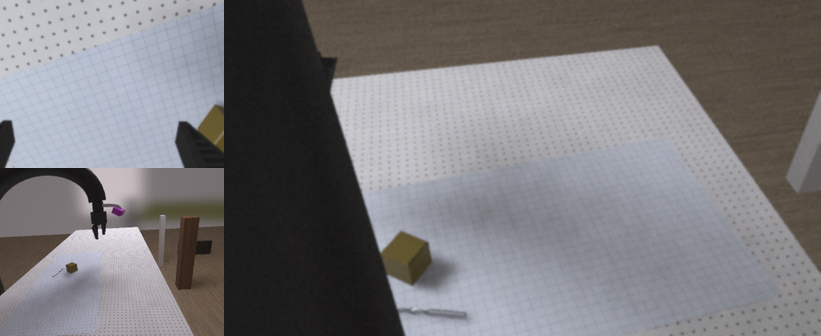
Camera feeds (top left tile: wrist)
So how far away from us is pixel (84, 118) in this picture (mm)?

About 265 mm.

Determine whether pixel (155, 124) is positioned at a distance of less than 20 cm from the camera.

No.

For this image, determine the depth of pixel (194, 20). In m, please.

About 0.22 m.

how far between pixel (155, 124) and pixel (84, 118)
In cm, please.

About 7 cm.

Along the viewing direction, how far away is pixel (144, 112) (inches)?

About 10 in.

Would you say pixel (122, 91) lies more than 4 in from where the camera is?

Yes.

